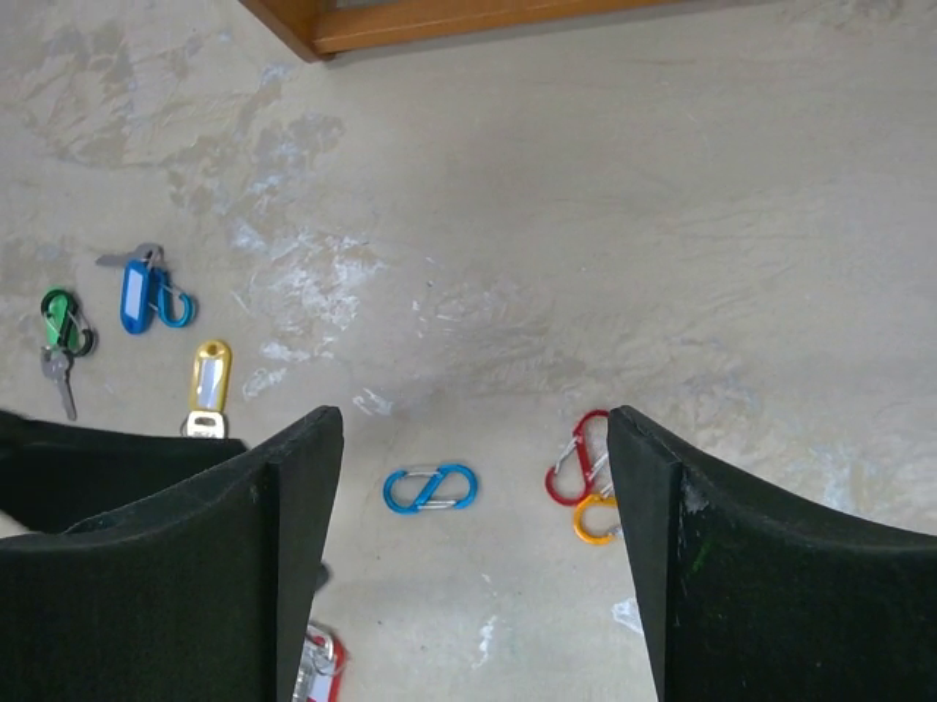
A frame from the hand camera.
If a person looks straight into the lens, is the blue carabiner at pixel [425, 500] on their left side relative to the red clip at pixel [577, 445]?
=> No
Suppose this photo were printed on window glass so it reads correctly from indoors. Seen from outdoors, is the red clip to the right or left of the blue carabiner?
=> Left
